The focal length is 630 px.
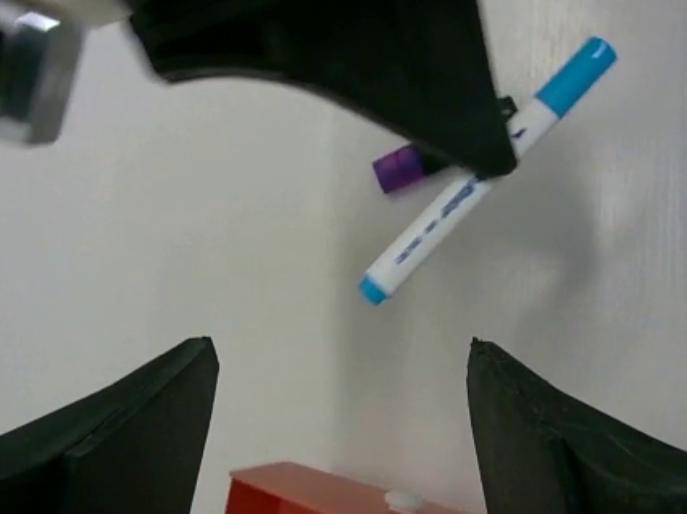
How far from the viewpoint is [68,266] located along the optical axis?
1.890 ft

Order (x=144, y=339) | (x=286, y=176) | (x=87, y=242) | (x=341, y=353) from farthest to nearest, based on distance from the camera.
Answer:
(x=87, y=242)
(x=144, y=339)
(x=286, y=176)
(x=341, y=353)

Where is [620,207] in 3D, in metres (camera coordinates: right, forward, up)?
(0.172, 0.388, 0.031)

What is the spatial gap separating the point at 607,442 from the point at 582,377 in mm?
327

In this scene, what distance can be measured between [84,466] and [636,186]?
1.238 feet

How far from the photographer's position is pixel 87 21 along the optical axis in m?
0.189

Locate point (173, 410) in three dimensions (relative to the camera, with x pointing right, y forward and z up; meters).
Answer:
(-0.032, 0.121, -0.029)

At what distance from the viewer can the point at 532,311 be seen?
15.88 inches

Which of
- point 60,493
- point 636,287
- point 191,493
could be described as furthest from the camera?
point 636,287

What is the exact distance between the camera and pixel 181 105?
540mm

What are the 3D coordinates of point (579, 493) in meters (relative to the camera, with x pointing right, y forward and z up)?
(0.028, 0.073, -0.028)

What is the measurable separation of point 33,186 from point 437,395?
1.416ft

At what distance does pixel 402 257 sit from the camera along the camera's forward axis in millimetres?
220

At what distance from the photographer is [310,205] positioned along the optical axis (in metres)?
0.479

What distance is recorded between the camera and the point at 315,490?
335 millimetres

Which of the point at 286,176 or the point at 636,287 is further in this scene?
the point at 286,176

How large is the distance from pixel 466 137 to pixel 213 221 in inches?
13.40

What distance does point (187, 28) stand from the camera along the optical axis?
17.4 cm

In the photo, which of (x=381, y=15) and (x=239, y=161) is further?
(x=239, y=161)

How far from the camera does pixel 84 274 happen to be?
1.863ft

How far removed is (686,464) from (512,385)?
0.123 feet

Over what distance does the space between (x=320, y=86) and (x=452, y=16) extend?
0.151 feet

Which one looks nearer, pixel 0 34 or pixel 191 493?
pixel 191 493
